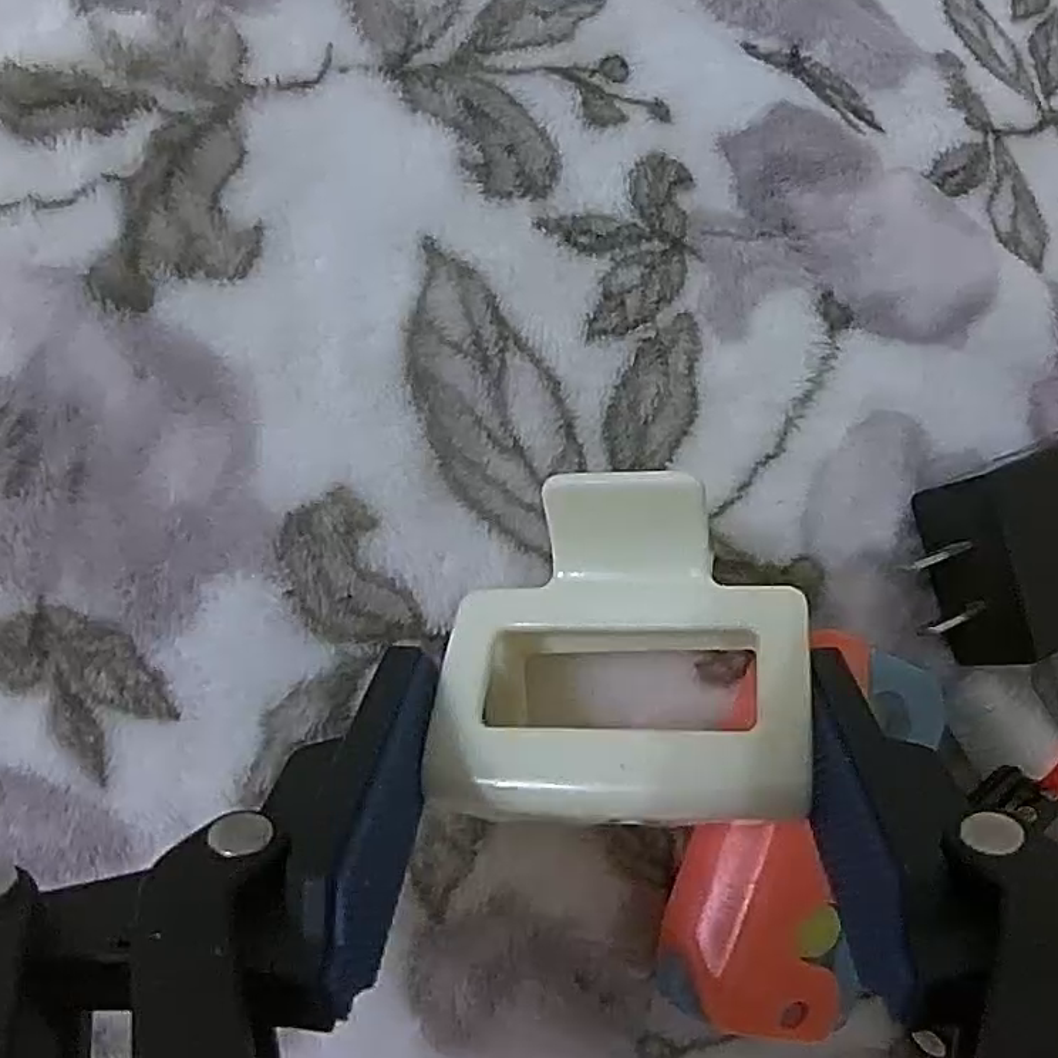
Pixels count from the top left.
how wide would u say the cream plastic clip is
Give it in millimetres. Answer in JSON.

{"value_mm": 50}

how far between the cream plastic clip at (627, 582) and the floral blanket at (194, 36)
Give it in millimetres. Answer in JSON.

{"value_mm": 127}

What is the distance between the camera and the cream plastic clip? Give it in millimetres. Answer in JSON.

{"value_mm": 124}

